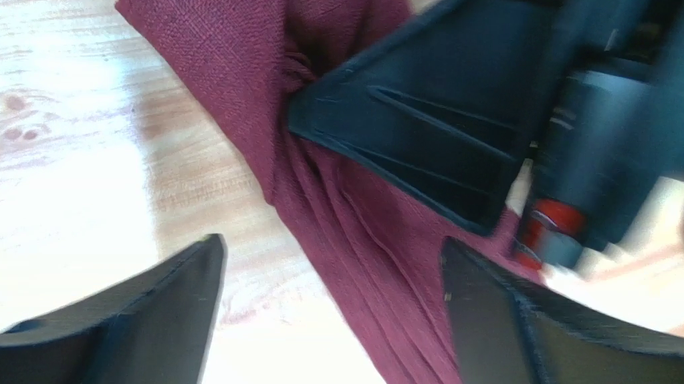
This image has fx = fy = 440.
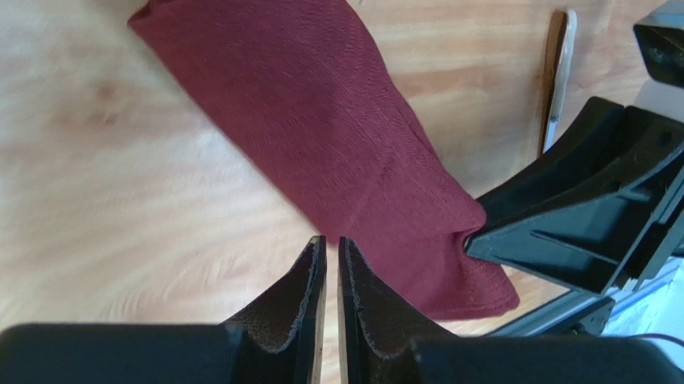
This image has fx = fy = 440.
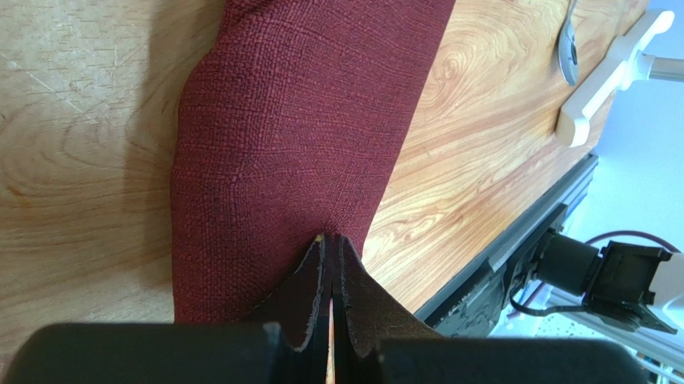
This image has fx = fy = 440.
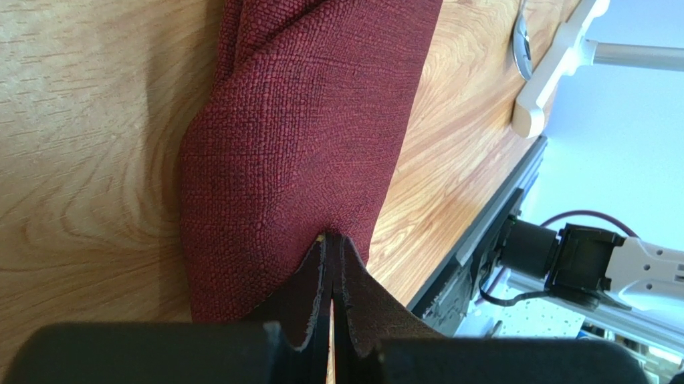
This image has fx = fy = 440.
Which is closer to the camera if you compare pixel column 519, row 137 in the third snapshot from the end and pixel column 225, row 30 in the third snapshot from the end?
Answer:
pixel column 225, row 30 in the third snapshot from the end
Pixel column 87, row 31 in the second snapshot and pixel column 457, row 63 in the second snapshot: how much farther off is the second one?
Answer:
around 10.4 centimetres
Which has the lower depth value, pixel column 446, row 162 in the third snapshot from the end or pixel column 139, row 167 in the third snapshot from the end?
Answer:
pixel column 139, row 167 in the third snapshot from the end
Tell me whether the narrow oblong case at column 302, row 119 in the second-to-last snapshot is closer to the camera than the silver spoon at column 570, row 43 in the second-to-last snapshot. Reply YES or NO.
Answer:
YES
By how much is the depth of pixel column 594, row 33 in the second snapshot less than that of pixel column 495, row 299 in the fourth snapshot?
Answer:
22.7 centimetres
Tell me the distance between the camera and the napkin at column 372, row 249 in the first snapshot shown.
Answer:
around 19.5 centimetres
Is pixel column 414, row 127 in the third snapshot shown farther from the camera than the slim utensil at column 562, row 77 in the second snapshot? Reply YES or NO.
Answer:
NO
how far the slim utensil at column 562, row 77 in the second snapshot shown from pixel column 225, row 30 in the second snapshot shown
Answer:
around 24.6 centimetres
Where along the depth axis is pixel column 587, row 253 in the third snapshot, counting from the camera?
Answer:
around 50.1 centimetres
